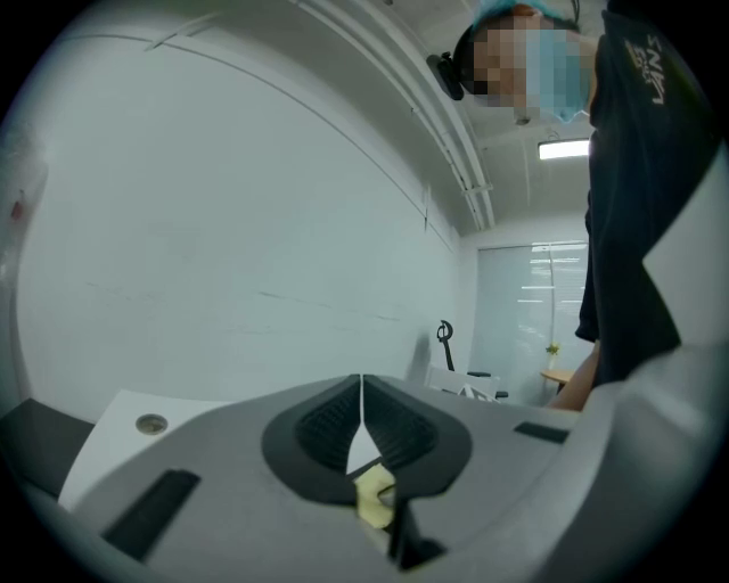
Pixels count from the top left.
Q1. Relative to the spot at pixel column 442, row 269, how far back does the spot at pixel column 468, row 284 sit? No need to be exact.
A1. 0.4 m.

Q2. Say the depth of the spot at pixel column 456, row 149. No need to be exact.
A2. 1.2 m.

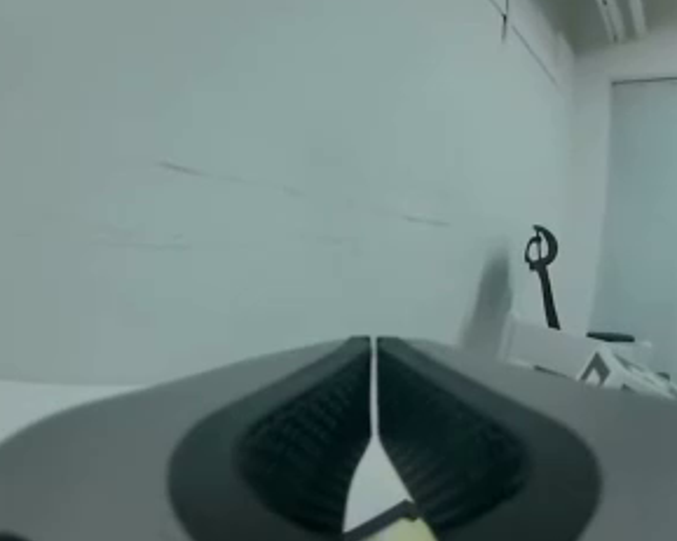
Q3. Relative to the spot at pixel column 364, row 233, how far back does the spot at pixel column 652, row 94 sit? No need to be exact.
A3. 0.6 m.

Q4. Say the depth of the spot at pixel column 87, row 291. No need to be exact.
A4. 0.6 m.

